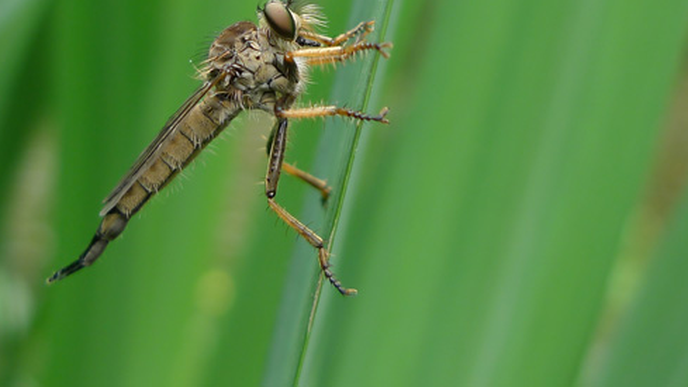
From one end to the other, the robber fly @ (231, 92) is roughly 0.019 metres.
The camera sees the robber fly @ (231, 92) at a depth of 0.063 metres.
